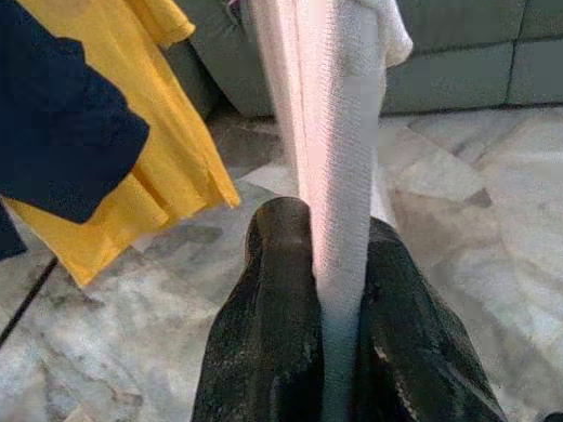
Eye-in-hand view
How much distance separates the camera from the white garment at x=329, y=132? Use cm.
about 6 cm

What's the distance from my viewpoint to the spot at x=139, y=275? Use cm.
about 102 cm

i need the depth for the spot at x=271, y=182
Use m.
about 1.08 m

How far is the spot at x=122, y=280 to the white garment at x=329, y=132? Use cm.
about 105 cm

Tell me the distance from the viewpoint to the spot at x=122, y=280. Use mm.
about 1029 mm

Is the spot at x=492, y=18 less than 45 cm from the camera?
no

